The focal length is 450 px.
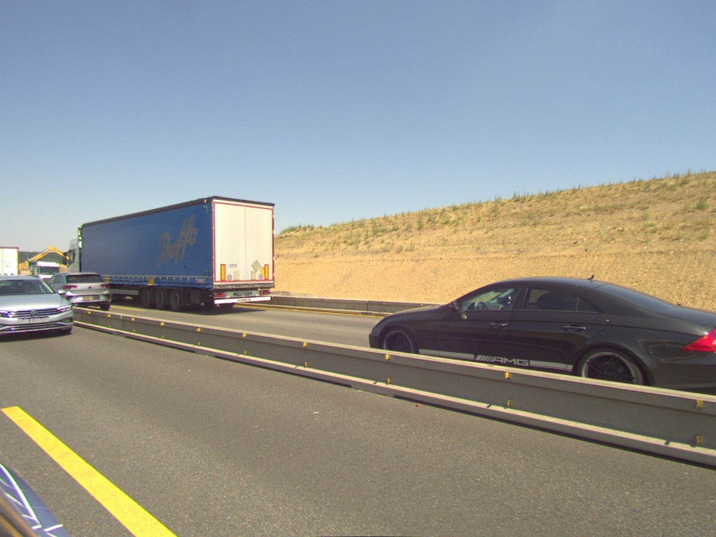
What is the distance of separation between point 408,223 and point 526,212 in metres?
17.7

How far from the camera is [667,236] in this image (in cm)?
3769

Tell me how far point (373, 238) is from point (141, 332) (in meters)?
54.9

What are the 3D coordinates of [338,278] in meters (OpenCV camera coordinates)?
(-2.29, 1.09, 51.54)

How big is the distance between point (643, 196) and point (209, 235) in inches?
1792

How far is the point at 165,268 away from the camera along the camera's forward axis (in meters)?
17.5

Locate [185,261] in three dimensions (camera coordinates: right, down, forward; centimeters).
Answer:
(-633, -26, 1656)

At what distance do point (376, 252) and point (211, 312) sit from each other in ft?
122

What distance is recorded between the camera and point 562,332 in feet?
16.4

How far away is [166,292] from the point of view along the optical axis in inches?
693

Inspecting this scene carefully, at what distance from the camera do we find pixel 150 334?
970cm

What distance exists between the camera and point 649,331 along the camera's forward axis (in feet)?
14.9

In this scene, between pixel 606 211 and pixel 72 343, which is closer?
pixel 72 343

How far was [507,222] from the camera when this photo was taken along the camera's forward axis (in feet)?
170

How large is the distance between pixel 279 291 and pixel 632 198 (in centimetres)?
4315

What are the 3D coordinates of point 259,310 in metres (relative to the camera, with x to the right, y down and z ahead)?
(-3.98, 1.65, 18.17)

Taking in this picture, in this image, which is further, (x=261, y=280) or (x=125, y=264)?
(x=125, y=264)

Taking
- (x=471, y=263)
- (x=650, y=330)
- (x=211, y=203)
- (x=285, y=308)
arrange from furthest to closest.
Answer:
(x=471, y=263) > (x=285, y=308) > (x=211, y=203) > (x=650, y=330)

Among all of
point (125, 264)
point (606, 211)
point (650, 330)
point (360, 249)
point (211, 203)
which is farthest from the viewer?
point (360, 249)

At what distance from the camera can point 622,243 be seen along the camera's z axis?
35358 mm

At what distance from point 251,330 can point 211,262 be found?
4.38m

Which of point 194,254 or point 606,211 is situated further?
point 606,211

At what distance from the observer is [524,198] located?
183 ft
